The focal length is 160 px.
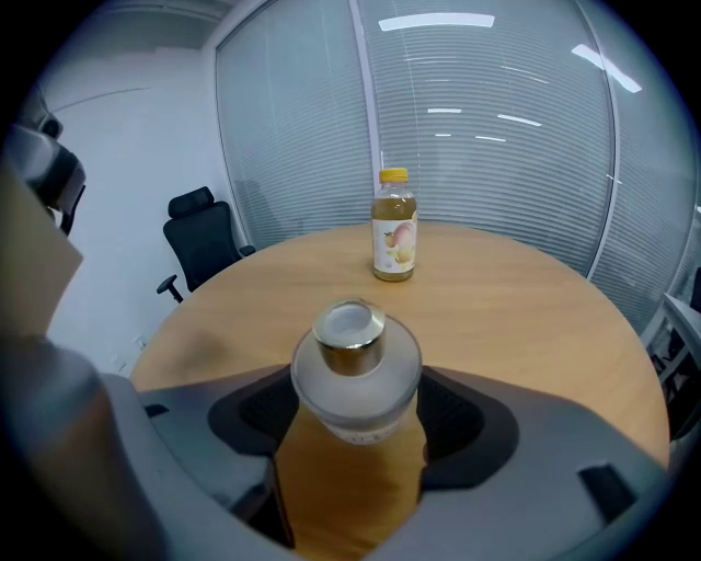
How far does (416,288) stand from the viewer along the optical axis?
245 millimetres

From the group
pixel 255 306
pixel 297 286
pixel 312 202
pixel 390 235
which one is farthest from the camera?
pixel 312 202

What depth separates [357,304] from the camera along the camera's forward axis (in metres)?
0.068

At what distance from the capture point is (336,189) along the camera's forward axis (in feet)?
2.379

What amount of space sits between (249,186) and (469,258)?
1.250 metres

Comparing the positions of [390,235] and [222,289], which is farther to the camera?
[222,289]

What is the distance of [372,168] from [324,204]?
303 mm

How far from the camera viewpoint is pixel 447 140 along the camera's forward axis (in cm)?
44.8

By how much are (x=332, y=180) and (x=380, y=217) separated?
0.644 metres

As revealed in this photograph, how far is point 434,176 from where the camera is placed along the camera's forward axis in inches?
21.37

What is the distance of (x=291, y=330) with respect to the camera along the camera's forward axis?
0.200 meters

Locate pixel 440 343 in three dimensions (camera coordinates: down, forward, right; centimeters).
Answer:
(6.2, 15.7, 9.3)

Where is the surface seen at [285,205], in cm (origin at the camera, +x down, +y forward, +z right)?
(-46.4, 87.9, -39.1)

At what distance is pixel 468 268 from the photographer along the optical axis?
0.280m

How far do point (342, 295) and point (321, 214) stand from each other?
0.708m

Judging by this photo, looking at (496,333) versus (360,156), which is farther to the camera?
(360,156)

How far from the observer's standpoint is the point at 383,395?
0.061 metres

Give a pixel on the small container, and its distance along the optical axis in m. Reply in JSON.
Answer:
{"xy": [355, 371], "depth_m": 0.062}
